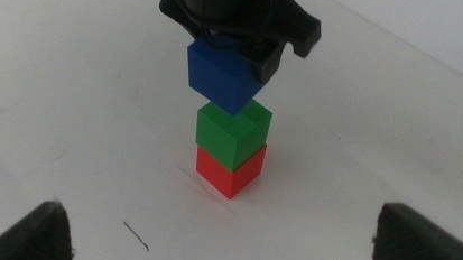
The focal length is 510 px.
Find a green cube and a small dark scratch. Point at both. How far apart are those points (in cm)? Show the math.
Green cube: at (231, 135), depth: about 45.8 cm
Small dark scratch: at (123, 222), depth: about 50.6 cm
Difference in the image plane: about 13.8 cm
Depth difference = 50.6 - 45.8 = 4.8 cm
Total distance = sqrt(difference in the image plane^2 + depth difference^2) = sqrt(13.8^2 + 4.8^2) = 14.6 cm
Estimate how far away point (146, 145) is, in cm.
56.8
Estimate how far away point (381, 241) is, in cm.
11.4
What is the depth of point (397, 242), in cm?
10.7
